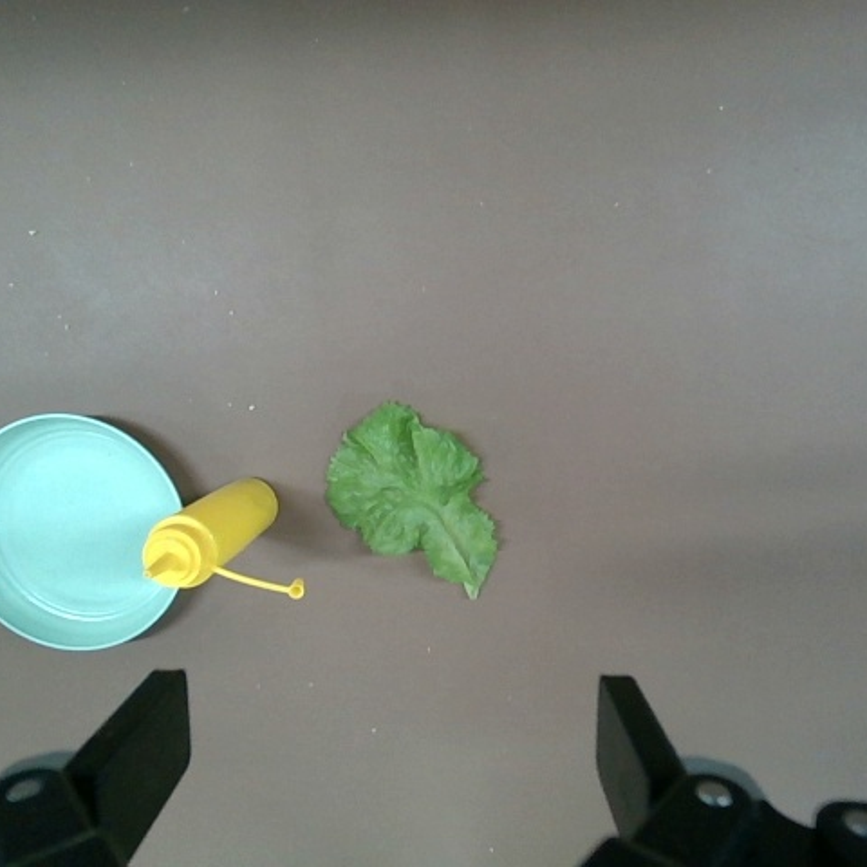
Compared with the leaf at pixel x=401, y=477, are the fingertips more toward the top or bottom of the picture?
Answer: Bottom
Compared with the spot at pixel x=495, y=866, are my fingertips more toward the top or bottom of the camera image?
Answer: Top
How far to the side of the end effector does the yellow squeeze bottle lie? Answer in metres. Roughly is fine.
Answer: Left: 0.14 m
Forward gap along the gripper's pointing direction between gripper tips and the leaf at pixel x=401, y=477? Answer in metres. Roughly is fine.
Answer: 0.39 m
